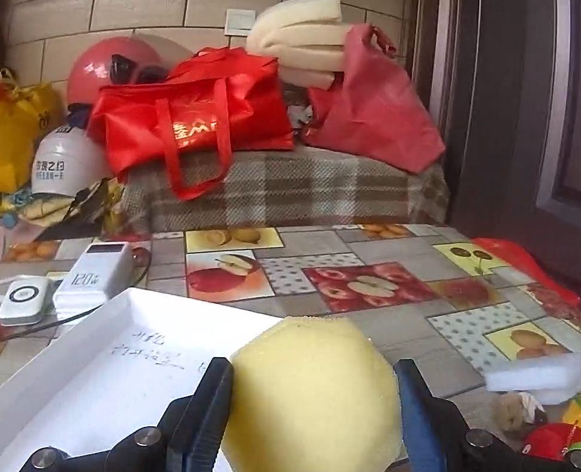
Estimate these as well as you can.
Q: Quick one: the white tray at column 36, row 421 nearer the lens than pixel column 303, row 426? If something is missing from the image, reply "unknown".
A: No
Q: Where in the image do you see the fruit-pattern tablecloth, and how far from the camera (in cm)? If something is missing from the image, reply "unknown".
A: column 375, row 284, 47.4 cm
Q: Is pixel column 30, row 246 nearer the camera than pixel column 485, row 358 is?
A: No
